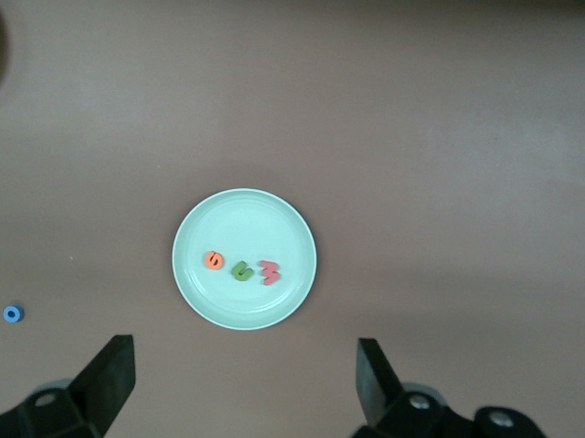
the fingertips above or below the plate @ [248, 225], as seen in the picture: below
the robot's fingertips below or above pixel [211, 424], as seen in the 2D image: above
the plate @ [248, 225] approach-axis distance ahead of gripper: 37.3 cm
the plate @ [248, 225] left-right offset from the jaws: left: 2.2 cm
